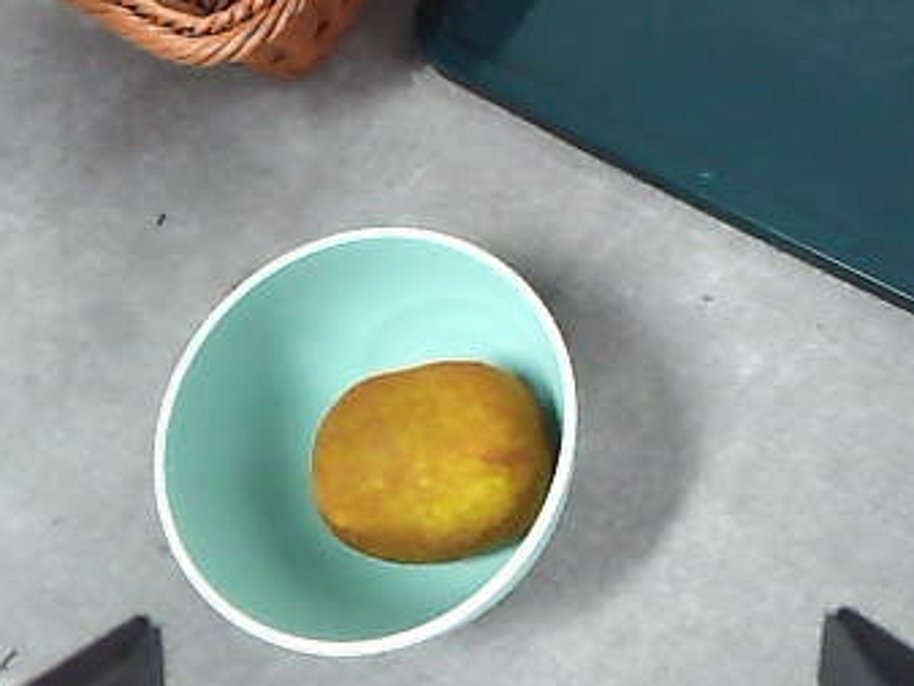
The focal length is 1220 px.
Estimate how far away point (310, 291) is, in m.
0.362
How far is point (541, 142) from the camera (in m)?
0.413
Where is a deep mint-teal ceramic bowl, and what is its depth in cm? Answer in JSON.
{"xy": [240, 432], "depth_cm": 35.3}
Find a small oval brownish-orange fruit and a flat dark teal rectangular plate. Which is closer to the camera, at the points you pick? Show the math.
Small oval brownish-orange fruit: pixel (432, 462), depth ≈ 33.0 cm
Flat dark teal rectangular plate: pixel (907, 69), depth ≈ 38.3 cm
Comparison: 33.0 < 38.3
Closer to the camera: small oval brownish-orange fruit
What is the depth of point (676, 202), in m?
0.392
